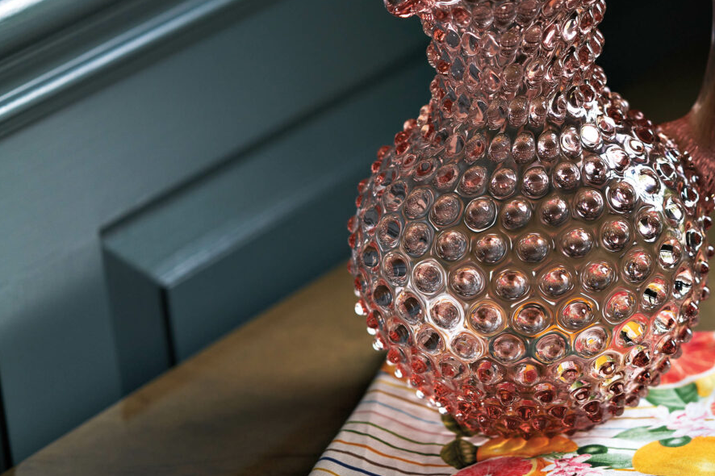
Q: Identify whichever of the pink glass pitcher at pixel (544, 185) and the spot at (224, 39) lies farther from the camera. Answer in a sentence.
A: As for the pink glass pitcher at pixel (544, 185) and the spot at (224, 39), the farther away is the spot at (224, 39).
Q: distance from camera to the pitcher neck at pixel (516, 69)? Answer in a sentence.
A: Along the camera's viewing axis, the pitcher neck at pixel (516, 69) is 104.8 cm out.
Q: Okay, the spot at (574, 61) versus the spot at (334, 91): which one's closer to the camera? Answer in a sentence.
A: Comparing the spot at (574, 61) with the spot at (334, 91), the nearer to the camera is the spot at (574, 61).
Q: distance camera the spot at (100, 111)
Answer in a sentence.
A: The distance between the lens and the spot at (100, 111) is 126.5 cm.
